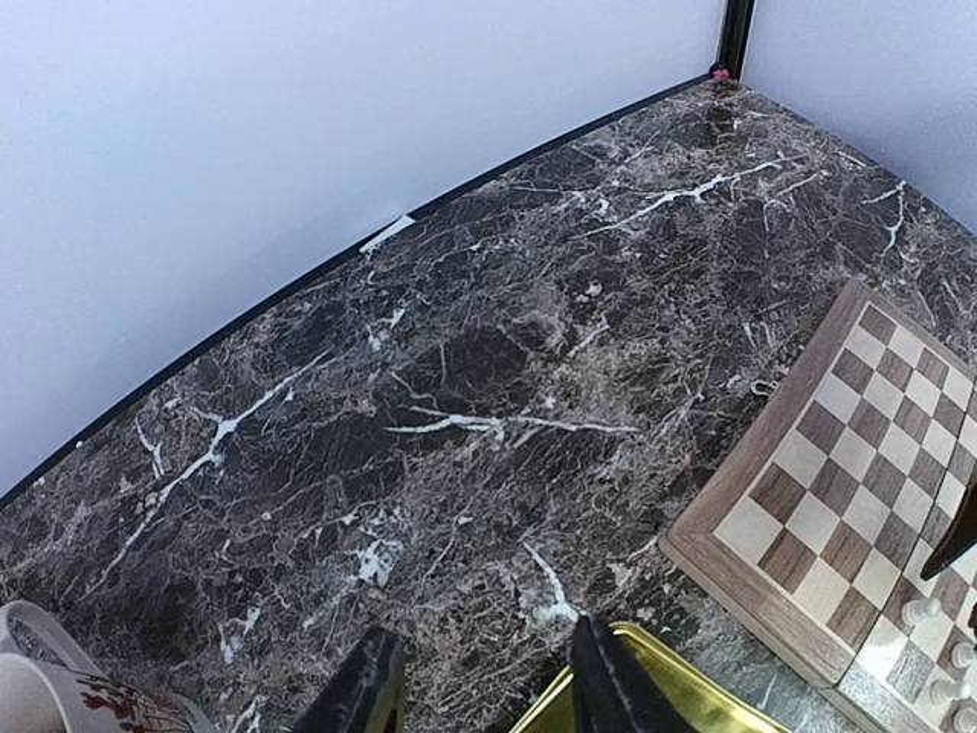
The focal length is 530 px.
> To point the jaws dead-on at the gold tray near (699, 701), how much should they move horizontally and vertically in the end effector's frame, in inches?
The in-plane displacement from the gripper axis to the gold tray near (699, 701) amounts to 4.9 inches right and 7.1 inches down.
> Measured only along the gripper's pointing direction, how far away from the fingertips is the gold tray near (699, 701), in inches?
Roughly 3.1 inches ahead of the tips.
